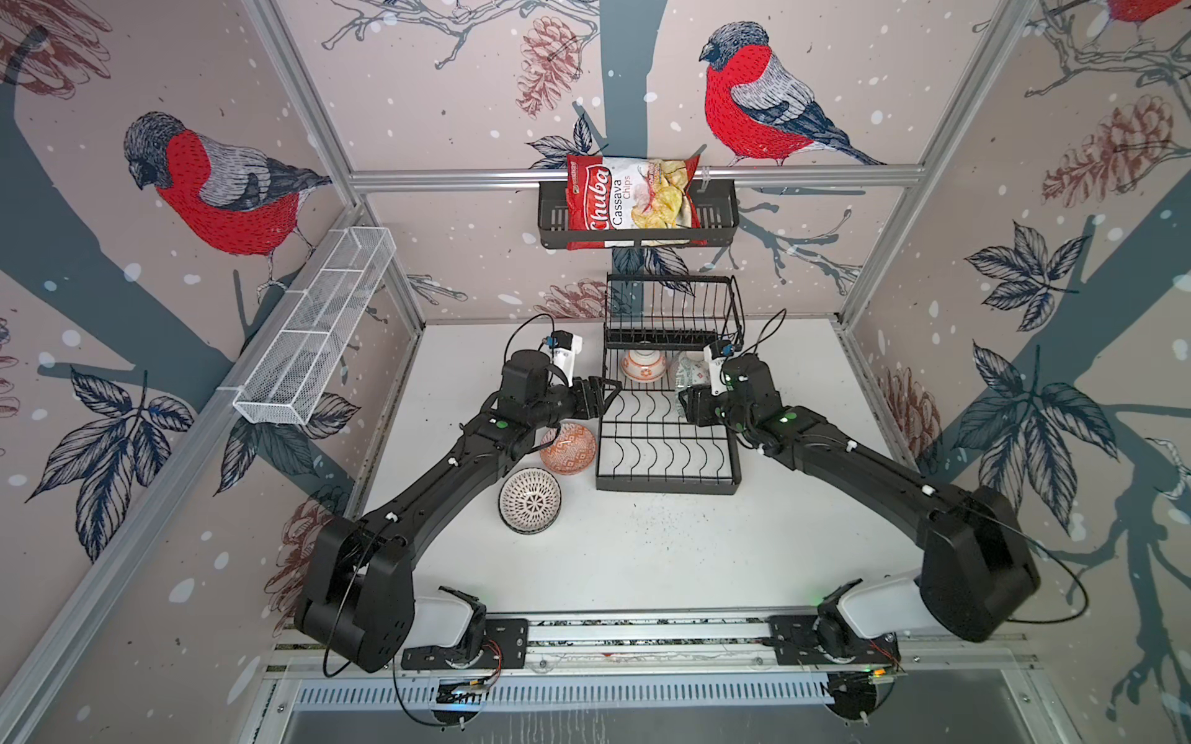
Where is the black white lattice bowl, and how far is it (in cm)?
(529, 500), 86.6 cm
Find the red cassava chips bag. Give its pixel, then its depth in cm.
(603, 193), 88.2 cm
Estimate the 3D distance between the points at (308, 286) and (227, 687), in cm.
62.9
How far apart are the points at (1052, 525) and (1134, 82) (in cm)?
61.8
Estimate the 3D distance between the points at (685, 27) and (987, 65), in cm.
52.7
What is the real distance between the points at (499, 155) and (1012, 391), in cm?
102.8
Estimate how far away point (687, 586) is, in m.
0.81
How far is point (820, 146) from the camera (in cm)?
92.9
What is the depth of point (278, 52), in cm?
75.1
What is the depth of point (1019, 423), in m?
0.74
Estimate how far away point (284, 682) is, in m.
0.72
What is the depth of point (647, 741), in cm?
67.2
